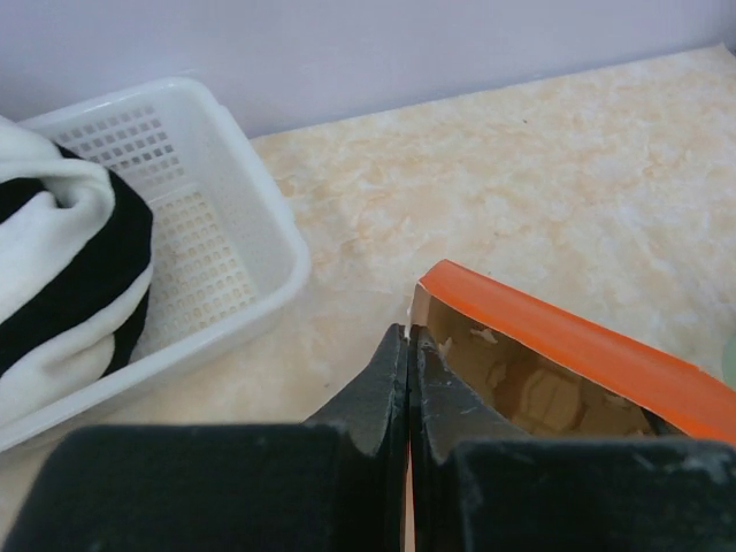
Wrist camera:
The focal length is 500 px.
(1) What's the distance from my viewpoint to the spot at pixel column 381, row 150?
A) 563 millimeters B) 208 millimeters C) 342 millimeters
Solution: A
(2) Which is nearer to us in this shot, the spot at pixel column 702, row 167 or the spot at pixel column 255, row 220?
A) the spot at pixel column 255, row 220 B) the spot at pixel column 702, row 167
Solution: A
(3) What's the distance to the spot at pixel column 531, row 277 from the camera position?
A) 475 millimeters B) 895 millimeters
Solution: A
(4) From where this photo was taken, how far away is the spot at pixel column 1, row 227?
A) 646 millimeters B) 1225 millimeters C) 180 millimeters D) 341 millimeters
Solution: D
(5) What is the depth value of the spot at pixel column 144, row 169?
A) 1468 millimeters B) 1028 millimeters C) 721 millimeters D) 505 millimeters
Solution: D
